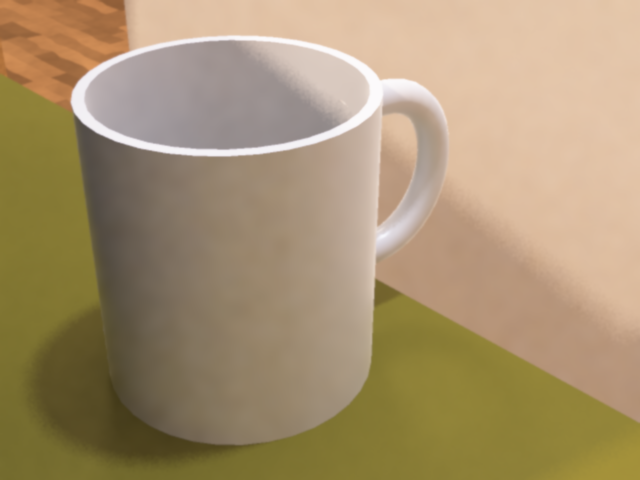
Prompt: What's the depth to point (x=189, y=132) (mm)?
Response: Roughly 276 millimetres.

Prompt: From point (x=44, y=139), how far is point (x=358, y=140) (mm)?
Response: Roughly 226 millimetres.

Prompt: Tell me the distance from the viewpoint to the mug at pixel (x=243, y=232). [mm]
Response: Roughly 212 millimetres.

Prompt: What depth does the camera see point (x=44, y=139) at (mm)?
Response: Roughly 404 millimetres.

Prompt: What's the distance to point (x=130, y=268) from the camera position (mm)?
Response: Roughly 226 millimetres.

Prompt: Estimate the camera's range to point (x=210, y=418). [mm]
Response: Roughly 241 millimetres.

Prompt: Which sits further from the lens, point (x=378, y=301) or point (x=358, y=140)?
Response: Point (x=378, y=301).

